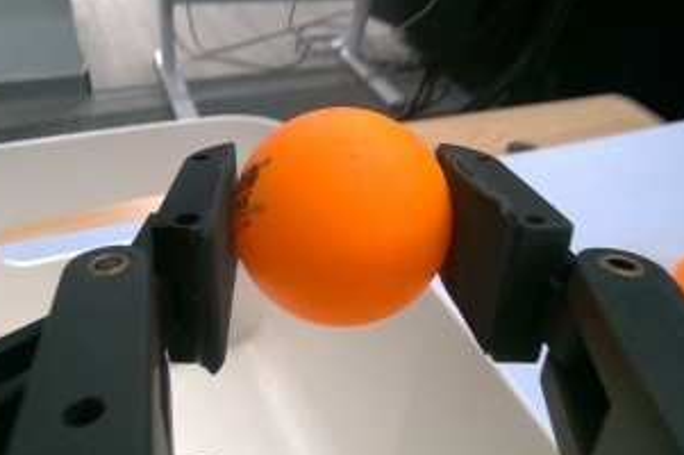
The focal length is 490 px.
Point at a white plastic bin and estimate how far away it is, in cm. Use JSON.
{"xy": [373, 412], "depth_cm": 21.1}
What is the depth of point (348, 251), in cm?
9.1
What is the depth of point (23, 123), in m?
1.530
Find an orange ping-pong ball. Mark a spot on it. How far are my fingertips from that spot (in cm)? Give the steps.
Where the fingertips would meet: at (326, 206), depth ≈ 10.8 cm
Orange ping-pong ball: at (342, 201), depth ≈ 9.1 cm
Ahead = object depth - fingertip depth = 9.1 - 10.8 = -1.7 cm
Right of the fingertips ≈ 0.2 cm
Down from the fingertips ≈ 0.0 cm
Straight-line distance = √(ahead² + right² + down²) = √((-1.7)² + 0.2² + 0.0²) = 1.7 cm
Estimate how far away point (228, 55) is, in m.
2.059
